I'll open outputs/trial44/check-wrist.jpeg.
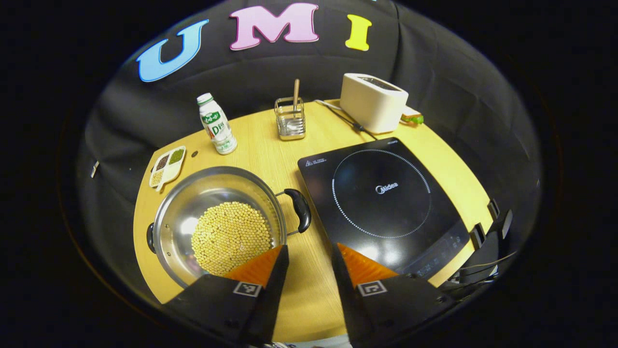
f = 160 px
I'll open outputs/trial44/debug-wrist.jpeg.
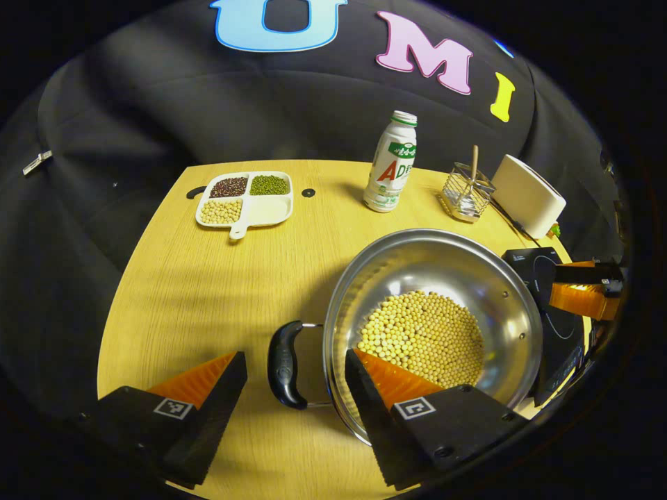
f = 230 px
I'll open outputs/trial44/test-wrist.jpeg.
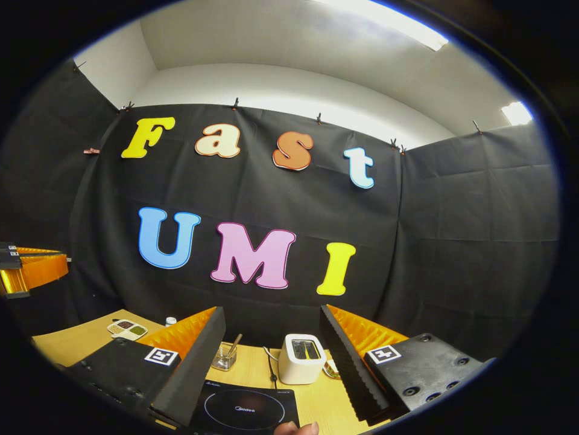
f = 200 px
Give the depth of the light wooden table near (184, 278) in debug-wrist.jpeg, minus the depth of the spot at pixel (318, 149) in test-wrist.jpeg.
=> -0.879 metres
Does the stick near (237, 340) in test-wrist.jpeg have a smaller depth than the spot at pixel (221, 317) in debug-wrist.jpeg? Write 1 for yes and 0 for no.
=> 0
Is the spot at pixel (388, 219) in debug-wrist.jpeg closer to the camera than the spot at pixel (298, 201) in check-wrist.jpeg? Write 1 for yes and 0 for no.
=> 0
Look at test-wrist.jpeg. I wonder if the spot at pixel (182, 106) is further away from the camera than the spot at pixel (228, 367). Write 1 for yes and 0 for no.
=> 1
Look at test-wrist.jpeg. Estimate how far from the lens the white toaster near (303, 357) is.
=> approx. 0.462 metres
